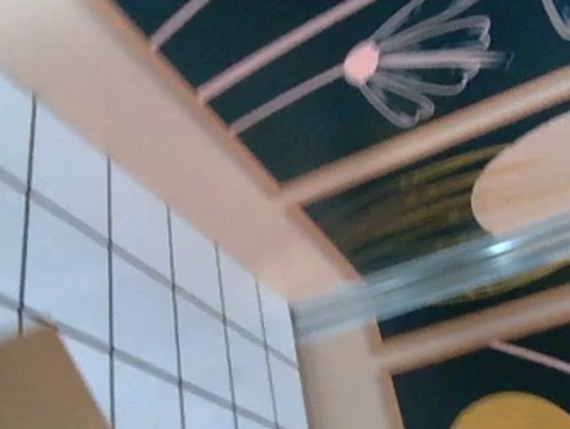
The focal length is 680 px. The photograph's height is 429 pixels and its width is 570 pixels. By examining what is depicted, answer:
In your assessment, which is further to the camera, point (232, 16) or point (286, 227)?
point (286, 227)

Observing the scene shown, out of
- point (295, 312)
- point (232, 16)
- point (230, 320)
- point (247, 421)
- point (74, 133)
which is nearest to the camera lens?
point (232, 16)

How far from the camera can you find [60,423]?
219 millimetres

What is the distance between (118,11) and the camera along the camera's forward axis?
0.50 metres

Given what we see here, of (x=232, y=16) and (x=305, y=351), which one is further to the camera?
(x=305, y=351)

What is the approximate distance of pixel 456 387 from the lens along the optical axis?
84.0cm

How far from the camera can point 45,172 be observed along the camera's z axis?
1.739 ft

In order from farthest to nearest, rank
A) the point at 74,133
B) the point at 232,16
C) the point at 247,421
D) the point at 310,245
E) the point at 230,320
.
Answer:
the point at 310,245 > the point at 230,320 > the point at 247,421 > the point at 74,133 > the point at 232,16

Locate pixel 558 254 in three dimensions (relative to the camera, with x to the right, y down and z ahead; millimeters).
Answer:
(333, 50, 853)

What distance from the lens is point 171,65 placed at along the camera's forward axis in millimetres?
556

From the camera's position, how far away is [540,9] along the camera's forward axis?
0.58m

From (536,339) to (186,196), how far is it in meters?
0.46

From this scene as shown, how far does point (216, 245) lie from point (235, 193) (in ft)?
0.33

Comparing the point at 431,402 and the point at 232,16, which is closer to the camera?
the point at 232,16

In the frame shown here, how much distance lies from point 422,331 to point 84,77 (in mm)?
554

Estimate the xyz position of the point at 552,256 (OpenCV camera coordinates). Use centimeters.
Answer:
(32.5, 5.2, 85.5)

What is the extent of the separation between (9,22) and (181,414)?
353 mm

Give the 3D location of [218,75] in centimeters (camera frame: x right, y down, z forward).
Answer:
(-5.7, -11.7, 57.4)

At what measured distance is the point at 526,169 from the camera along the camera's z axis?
2.505 feet

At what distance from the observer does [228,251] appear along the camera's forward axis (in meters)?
0.81

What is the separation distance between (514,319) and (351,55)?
17.33 inches

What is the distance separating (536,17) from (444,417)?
47.7 cm

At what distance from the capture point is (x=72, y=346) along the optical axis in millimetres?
482
